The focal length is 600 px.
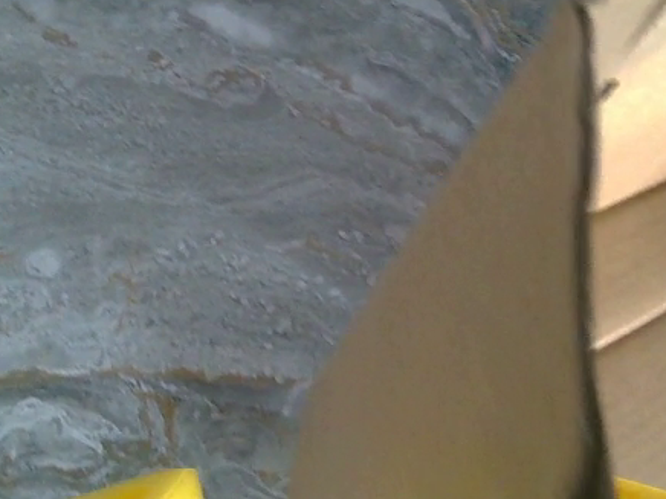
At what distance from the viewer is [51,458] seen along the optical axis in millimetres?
188

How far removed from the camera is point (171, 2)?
9.19 inches

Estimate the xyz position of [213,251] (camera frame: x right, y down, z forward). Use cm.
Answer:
(-4.3, 0.1, 21.6)

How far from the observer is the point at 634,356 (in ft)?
0.80

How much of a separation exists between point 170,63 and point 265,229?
0.236 ft

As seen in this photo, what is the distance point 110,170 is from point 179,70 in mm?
46

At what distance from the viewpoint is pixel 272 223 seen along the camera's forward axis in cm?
22.3

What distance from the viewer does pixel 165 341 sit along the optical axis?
0.20 metres

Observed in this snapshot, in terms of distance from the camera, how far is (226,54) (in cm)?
23.4

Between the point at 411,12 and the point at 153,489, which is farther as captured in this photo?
the point at 411,12

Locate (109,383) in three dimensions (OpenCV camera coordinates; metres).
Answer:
(-0.073, 0.044, 0.197)

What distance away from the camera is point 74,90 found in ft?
0.71

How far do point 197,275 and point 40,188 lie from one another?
0.06m

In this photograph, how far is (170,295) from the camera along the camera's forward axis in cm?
20.9

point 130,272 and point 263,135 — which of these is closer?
point 130,272

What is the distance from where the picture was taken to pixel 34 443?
188 mm

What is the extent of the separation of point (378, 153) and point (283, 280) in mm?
65

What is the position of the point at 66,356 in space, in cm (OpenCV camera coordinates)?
(-8.7, 3.5, 19.6)

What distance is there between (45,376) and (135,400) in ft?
0.10

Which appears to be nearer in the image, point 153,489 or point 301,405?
point 153,489

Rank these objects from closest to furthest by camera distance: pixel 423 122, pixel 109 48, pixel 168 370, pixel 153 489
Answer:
pixel 153 489 → pixel 168 370 → pixel 109 48 → pixel 423 122

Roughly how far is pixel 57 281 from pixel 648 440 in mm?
234

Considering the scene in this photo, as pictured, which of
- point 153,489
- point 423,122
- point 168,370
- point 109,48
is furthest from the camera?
point 423,122
